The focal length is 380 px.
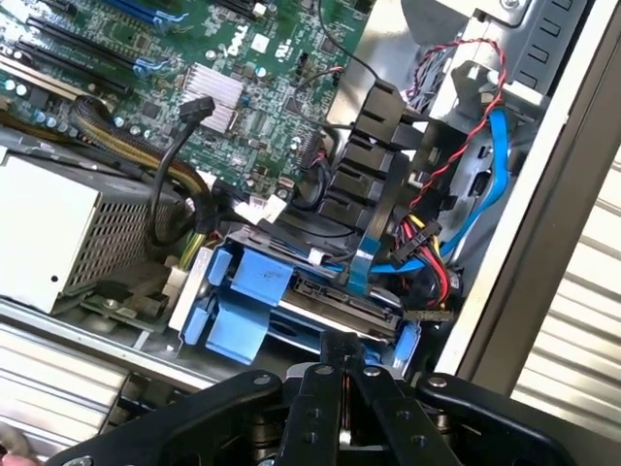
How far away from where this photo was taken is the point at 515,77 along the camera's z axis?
0.256 metres

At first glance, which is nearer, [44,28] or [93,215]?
[93,215]

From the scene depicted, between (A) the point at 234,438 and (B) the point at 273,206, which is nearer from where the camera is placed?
(A) the point at 234,438

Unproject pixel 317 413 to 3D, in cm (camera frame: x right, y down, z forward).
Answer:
(0.2, 3.9, 8.5)

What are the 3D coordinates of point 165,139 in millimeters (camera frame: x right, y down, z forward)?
(-122, -82, 320)

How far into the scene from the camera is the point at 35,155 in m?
0.189

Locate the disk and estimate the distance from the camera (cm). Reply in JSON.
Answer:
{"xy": [292, 296], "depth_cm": 20.1}

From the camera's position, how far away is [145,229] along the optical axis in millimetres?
259

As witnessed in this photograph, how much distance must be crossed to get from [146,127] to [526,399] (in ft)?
1.479

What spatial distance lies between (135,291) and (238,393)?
15.4 centimetres

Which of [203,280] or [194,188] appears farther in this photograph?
[194,188]

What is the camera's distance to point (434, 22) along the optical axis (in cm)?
27.1

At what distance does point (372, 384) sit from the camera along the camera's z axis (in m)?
0.102

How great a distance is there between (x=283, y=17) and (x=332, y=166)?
132mm

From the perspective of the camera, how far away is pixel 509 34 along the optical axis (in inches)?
10.07

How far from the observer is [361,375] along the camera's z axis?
0.362ft

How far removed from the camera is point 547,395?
393mm

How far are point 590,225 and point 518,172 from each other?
260 millimetres
